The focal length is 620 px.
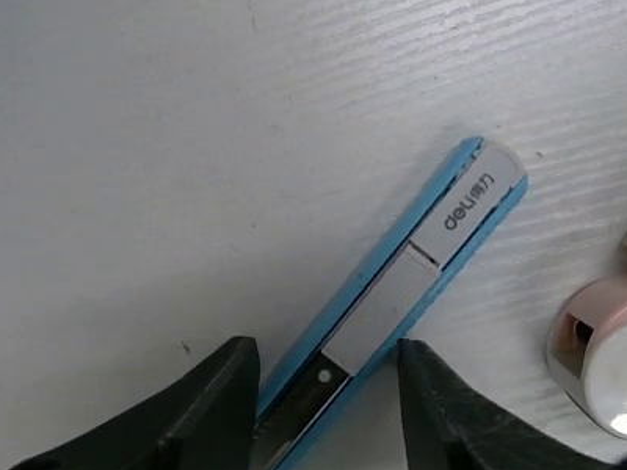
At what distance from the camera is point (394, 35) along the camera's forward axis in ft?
0.47

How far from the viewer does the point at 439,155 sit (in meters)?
0.14

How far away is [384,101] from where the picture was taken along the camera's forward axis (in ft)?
0.47

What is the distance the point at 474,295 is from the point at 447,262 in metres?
0.01

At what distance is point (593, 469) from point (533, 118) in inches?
3.71

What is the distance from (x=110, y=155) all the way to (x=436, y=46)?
0.265 feet

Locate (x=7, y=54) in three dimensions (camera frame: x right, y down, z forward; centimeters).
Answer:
(-7.2, -4.2, 15.1)

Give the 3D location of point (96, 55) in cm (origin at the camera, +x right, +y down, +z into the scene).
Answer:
(-5.0, -4.1, 14.9)

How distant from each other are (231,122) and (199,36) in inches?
0.81

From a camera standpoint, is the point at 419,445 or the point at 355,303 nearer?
the point at 419,445

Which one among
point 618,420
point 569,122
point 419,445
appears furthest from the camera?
point 569,122

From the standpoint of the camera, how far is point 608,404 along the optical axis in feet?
0.40

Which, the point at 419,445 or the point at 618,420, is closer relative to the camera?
the point at 419,445

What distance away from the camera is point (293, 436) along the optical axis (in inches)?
5.95

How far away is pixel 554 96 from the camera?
14.1 centimetres

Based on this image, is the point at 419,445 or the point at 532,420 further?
the point at 532,420

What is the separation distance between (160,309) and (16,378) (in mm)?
43

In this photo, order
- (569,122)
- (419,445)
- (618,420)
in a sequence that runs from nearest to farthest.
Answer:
(419,445), (618,420), (569,122)

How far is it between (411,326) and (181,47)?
0.278 ft

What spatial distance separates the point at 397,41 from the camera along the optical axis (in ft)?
0.47

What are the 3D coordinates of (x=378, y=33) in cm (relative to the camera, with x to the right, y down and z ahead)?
(1.5, -4.6, 14.3)

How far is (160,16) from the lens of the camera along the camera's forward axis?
14.7cm

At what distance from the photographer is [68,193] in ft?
0.50
